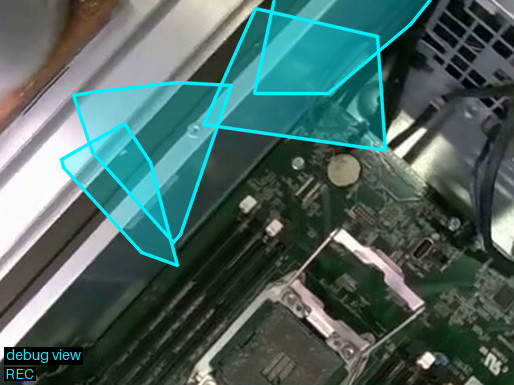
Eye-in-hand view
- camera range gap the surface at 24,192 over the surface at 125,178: 18 cm
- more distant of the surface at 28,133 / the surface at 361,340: the surface at 28,133
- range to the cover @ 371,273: 32 cm
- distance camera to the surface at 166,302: 33 cm
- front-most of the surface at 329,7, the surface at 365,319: the surface at 329,7
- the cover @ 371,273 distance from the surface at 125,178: 19 cm
